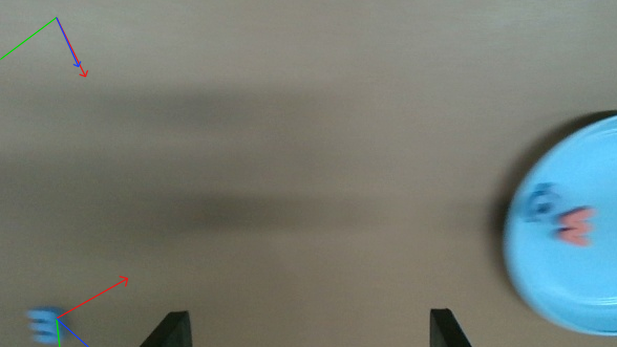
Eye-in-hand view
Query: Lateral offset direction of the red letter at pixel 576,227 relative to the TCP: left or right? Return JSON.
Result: {"result": "right"}
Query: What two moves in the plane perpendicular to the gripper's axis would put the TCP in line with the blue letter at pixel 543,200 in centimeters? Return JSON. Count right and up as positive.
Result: {"right_cm": 18.4, "up_cm": 1.3}
